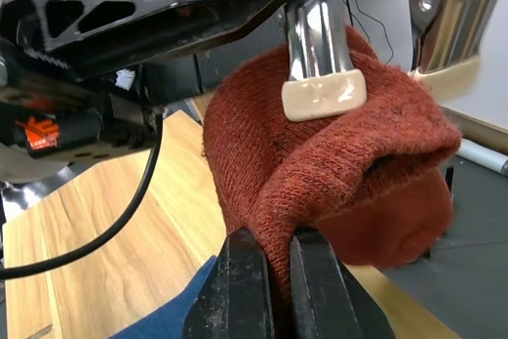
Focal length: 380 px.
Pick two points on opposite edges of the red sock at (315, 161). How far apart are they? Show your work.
True size ≈ 6.2 cm
Edges: (217, 192), (449, 121)
Size in pixels = sqrt((449 - 217)^2 + (192 - 121)^2) = 243 px
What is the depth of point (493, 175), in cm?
102.9
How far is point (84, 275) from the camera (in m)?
0.395
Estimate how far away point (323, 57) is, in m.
0.094
